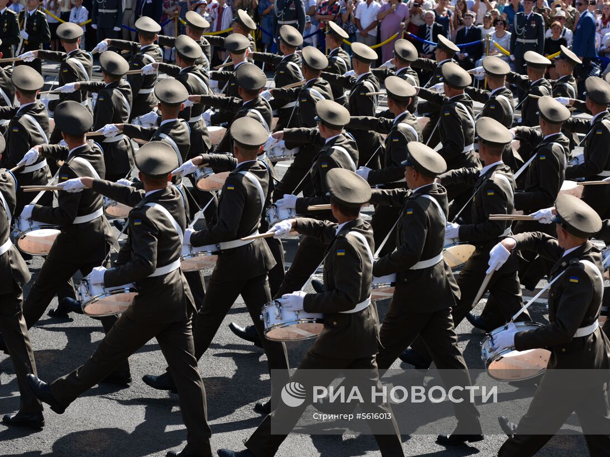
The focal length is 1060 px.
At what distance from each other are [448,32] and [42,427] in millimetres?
12558

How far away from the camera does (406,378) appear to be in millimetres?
7676

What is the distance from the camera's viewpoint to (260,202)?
716 cm

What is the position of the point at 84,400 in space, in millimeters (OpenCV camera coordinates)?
(-1473, 1155, 7073)

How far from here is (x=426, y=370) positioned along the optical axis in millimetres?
7799

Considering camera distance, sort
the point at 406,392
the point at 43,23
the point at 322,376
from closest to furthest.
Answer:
the point at 322,376, the point at 406,392, the point at 43,23

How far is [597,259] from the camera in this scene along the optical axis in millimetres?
5914

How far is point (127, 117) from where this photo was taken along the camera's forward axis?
10.4 meters

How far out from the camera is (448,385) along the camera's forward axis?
22.3 ft

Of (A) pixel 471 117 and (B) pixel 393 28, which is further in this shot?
(B) pixel 393 28

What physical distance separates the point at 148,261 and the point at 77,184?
135 centimetres

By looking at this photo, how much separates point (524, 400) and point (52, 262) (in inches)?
137

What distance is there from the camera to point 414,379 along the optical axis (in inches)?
302

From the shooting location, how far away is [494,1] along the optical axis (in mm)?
17701

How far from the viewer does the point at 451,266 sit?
7.62 metres

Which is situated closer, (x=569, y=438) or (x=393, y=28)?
(x=569, y=438)

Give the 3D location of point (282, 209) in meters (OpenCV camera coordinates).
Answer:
(-0.18, -0.15, 8.38)

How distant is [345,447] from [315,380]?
0.74 metres

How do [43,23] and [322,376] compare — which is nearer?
[322,376]

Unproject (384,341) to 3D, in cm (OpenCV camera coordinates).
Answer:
(50, 71, 672)

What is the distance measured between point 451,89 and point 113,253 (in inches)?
140

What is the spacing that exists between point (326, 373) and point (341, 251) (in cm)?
73

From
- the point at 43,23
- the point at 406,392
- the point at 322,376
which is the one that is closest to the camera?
the point at 322,376
